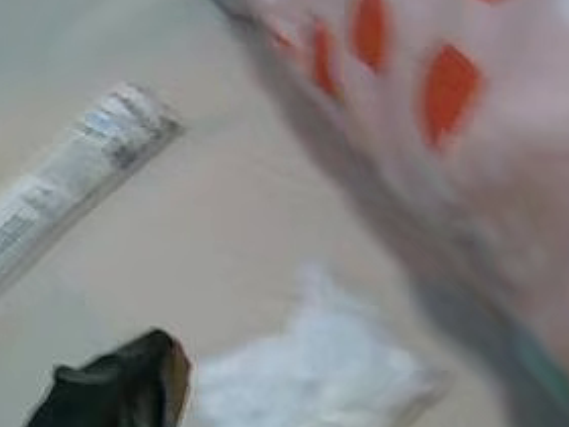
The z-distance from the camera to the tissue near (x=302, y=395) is 195 millimetres.
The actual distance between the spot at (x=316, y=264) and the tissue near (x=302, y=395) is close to 50 millimetres.
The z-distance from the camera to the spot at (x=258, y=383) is 200 millimetres.
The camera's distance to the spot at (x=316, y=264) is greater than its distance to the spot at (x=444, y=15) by 85 millimetres.
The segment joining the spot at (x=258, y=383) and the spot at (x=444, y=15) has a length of 99 millimetres.
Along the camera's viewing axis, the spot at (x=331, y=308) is 213 millimetres out.
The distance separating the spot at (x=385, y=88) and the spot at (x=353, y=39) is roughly 22 millimetres.
